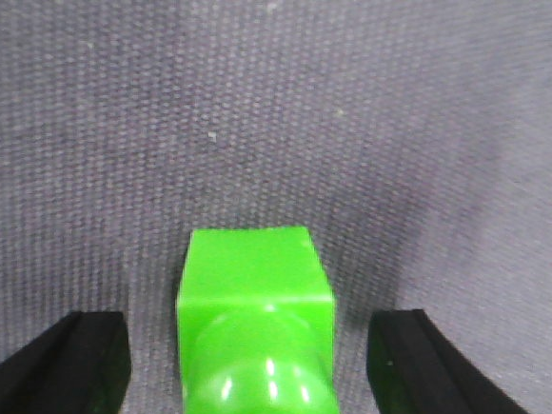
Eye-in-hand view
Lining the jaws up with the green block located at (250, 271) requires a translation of 0 centimetres right and 2 centimetres up.
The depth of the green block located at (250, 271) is 10 centimetres.
